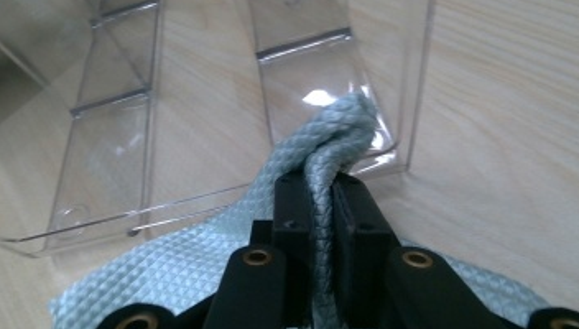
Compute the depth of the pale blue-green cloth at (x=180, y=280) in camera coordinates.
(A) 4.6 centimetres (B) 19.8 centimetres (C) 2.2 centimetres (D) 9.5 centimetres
(D)
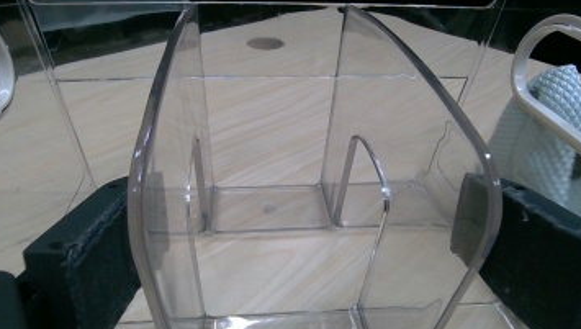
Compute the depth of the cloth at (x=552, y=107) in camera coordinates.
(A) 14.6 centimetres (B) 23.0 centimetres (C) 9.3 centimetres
(A)
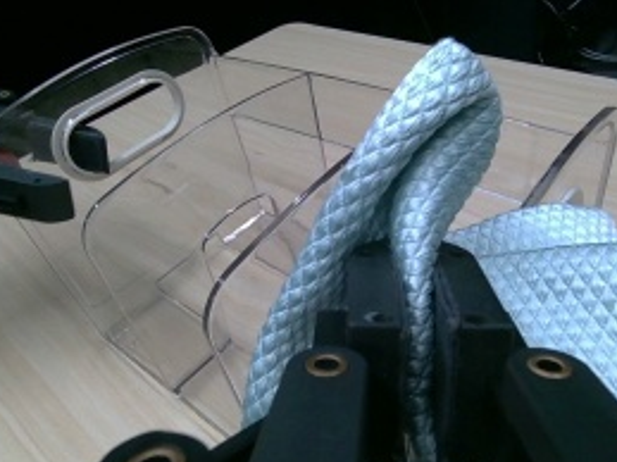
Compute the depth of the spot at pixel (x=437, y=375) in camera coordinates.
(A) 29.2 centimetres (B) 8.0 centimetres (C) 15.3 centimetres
(B)
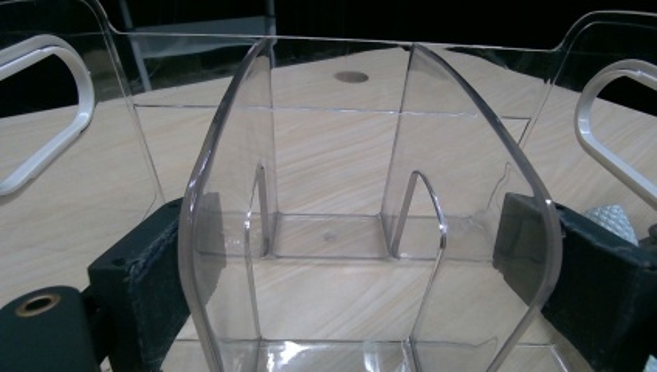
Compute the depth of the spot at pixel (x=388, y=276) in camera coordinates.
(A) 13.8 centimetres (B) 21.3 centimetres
(B)
